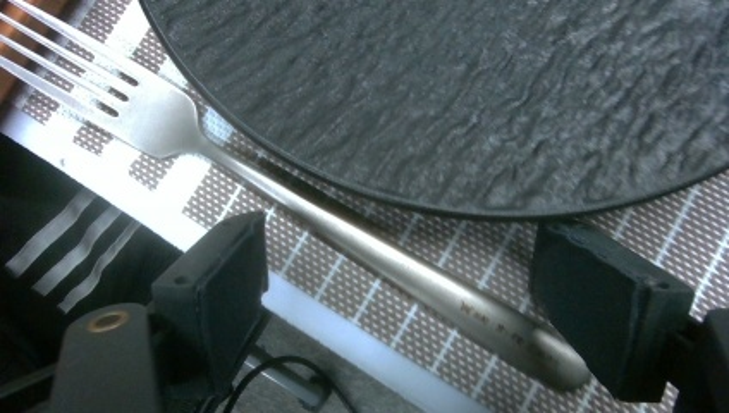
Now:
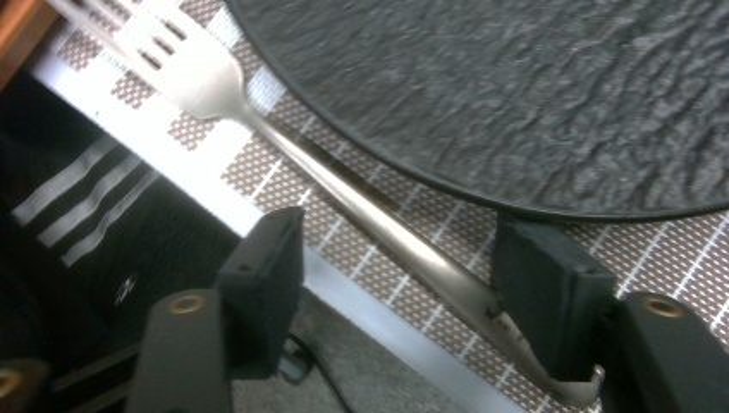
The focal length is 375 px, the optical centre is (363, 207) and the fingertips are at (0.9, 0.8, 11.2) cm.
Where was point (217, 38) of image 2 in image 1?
[167, 80]
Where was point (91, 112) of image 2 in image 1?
[57, 160]
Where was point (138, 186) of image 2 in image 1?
[129, 228]
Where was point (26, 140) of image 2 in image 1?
[14, 193]
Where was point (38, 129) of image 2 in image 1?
[22, 181]
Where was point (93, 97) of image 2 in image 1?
[57, 146]
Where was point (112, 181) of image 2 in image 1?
[103, 225]
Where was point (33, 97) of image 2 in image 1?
[6, 150]
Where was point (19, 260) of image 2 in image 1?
[16, 311]
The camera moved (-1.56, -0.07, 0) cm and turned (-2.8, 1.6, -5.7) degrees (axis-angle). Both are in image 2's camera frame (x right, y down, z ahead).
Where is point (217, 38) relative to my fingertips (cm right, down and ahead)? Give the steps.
In image 1: (167, 80)
Lens distortion: small
Corrected for the turn = (167, 80) rotated by (2.8, -1.6, 5.7) degrees = (165, 37)
Shift in x = 165 − 217 = -52 px
Pixels from centre = 165 − 363 = -198 px
Depth = (focal length × move right − pixels from centre × move ahead) ÷ shift = (375 × (-1.56) − (-198) × 0) ÷ (-52) = (-585 − 0) ÷ (-52) = -585 ÷ (-52) = 11.2 cm
Right of the camera = (x − centre x) × depth ÷ focal length = (217 − 363) × 11.2 ÷ 375 = -4.4 cm
Down from the camera = (y − centre y) × depth ÷ focal length = (38 − 207) × 11.2 ÷ 375 = -5.0 cm
Offset = (right, down, depth) − fingertips = (-4.4, -5.0, 11.2) − (0.9, 0.8, 11.2) = (-5.3, -5.8, 0.0) cm
If I closed now, would that point be between the fingertips? no
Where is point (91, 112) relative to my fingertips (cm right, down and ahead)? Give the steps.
In image 1: (57, 160)
Lens distortion: small
Corrected for the turn = (57, 160) rotated by (2.8, -1.6, 5.7) degrees = (43, 108)
Shift in x = 43 − 91 = -48 px
Pixels from centre = 43 − 363 = -320 px
Depth = (focal length × move right − pixels from centre × move ahead) ÷ shift = (375 × (-1.56) − (-320) × 0) ÷ (-48) = (-585 − 0) ÷ (-48) = -585 ÷ (-48) = 12.2 cm
Right of the camera = (x − centre x) × depth ÷ focal length = (91 − 363) × 12.2 ÷ 375 = -8.8 cm
Down from the camera = (y − centre y) × depth ÷ focal length = (112 − 207) × 12.2 ÷ 375 = -3.1 cm
Offset = (right, down, depth) − fingertips = (-8.8, -3.1, 12.2) − (0.9, 0.8, 11.2) = (-9.7, -3.9, 1.0) cm
If I closed now, would that point be between the fingertips? no
